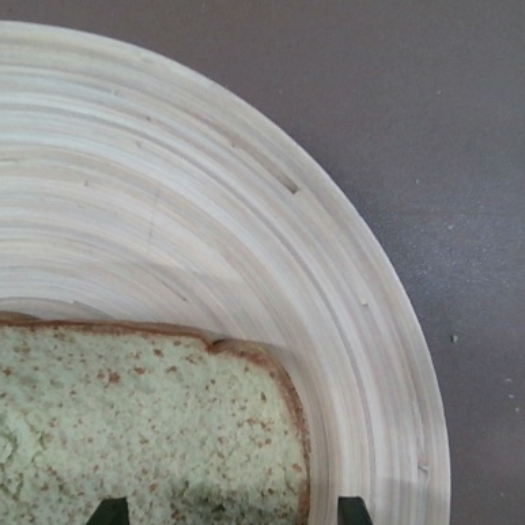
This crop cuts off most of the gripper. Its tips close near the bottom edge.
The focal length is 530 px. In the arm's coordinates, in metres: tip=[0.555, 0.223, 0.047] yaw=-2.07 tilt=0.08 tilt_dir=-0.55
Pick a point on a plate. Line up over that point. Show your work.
Plate: at (36, 169)
Going straight down, the gripper lands at: (235, 497)
Gap right in the image ~ -0.065 m
Gap up in the image ~ 0.114 m
Image right, in the arm's axes = (cos(yaw), sin(yaw)) = (cos(-2.07), sin(-2.07)) = (-0.479, -0.878)
Image up, in the arm's axes = (-sin(yaw), cos(yaw)) = (0.878, -0.479)
Move = gap right * image right + gap up * image up = -0.065 * (-0.479, -0.878) + 0.114 * (0.878, -0.479) = (0.131, 0.002) m
Target = tip + move = (0.555, 0.223) + (0.131, 0.002) = (0.686, 0.225) m
Distance to move = sqrt(0.131**2 + 0.002**2) = 0.131 m
Lined up to begin with (within 0.02 m)? 0.131 >= 0.02, so no
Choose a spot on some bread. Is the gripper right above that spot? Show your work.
Bread: at (33, 418)
Going straight down, the gripper lands at: (235, 497)
Gap right in the image ~ -0.069 m
Gap up in the image ~ 0.030 m
Image right, in the arm's axes = (cos(yaw), sin(yaw)) = (cos(-2.07), sin(-2.07)) = (-0.479, -0.878)
Image up, in the arm's axes = (-sin(yaw), cos(yaw)) = (0.878, -0.479)
Move = gap right * image right + gap up * image up = -0.069 * (-0.479, -0.878) + 0.030 * (0.878, -0.479) = (0.059, 0.046) m
Target = tip + move = (0.555, 0.223) + (0.059, 0.046) = (0.614, 0.269) m
Distance to move = sqrt(0.059**2 + 0.046**2) = 0.075 m
Lined up (within 0.02 m)? 0.075 >= 0.02, so no
